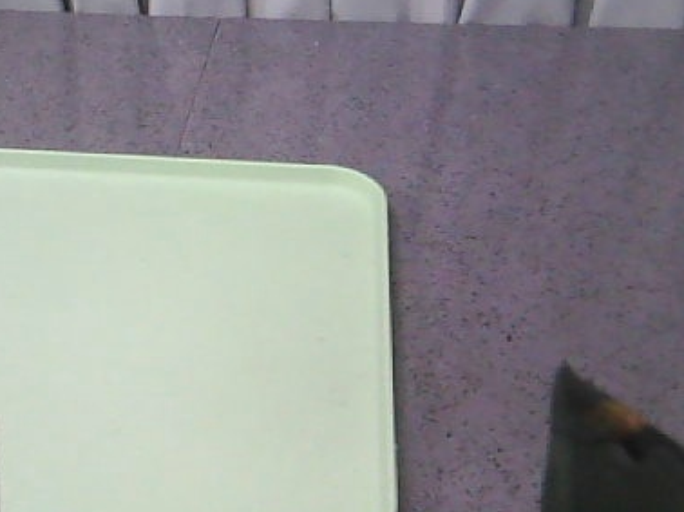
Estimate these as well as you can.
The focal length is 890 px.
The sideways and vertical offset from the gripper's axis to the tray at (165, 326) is 4.4 cm left and 12.7 cm down.
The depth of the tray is 42.7 cm.
